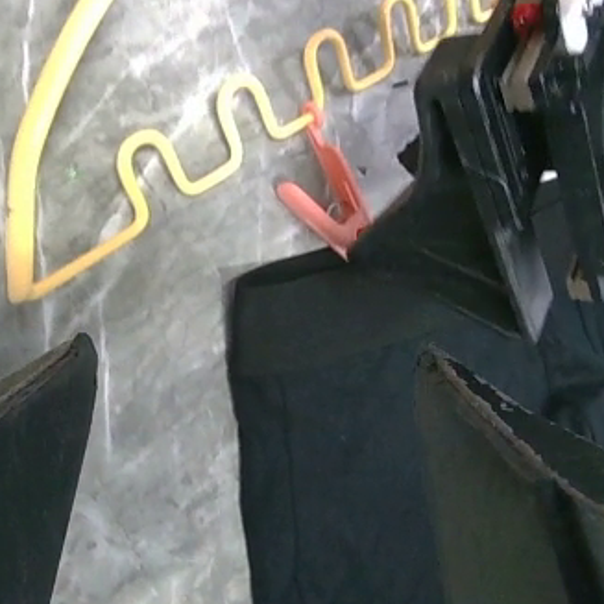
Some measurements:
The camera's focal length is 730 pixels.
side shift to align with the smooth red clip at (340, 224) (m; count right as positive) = 0.030
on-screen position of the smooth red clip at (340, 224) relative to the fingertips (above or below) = above
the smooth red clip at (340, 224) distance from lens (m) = 0.314
